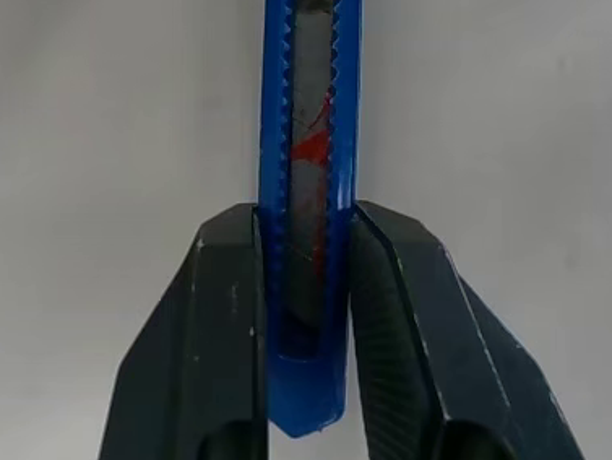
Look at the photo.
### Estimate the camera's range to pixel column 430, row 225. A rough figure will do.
0.09m

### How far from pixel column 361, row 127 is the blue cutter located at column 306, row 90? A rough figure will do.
0.01m

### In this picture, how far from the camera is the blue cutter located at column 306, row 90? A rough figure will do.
0.10m

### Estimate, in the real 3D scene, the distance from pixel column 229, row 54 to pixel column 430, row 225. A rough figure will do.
0.04m

